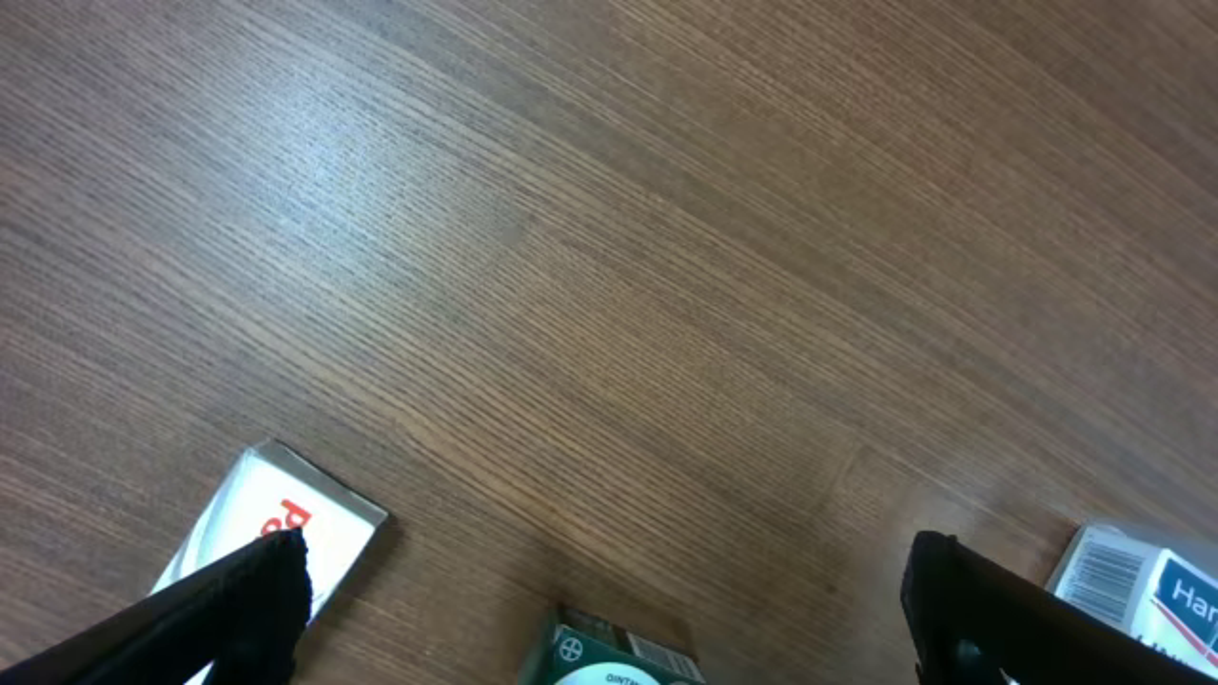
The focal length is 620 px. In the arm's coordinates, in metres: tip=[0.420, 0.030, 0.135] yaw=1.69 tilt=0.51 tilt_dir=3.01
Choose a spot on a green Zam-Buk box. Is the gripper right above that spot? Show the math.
Green Zam-Buk box: at (585, 653)
Where the gripper would land: (554, 443)
Error right in the picture ≈ 0.010 m
Error up in the picture ≈ -0.070 m
Picture right, in the arm's axes = (cos(yaw), sin(yaw)) = (cos(1.69), sin(1.69)) = (-0.119, 0.993)
Picture up, in the arm's axes = (-sin(yaw), cos(yaw)) = (-0.993, -0.119)
Move = error right × picture right + error up × picture up = 0.010 × (-0.119, 0.993) + (-0.070) × (-0.993, -0.119) = (0.068, 0.018) m
Target = tip + move = (0.420, 0.030) + (0.068, 0.018) = (0.488, 0.048) m
Distance to move = √(0.068² + 0.018²) = 0.070 m
Lined up (within 0.02 m)? 0.070 ≥ 0.02, so no
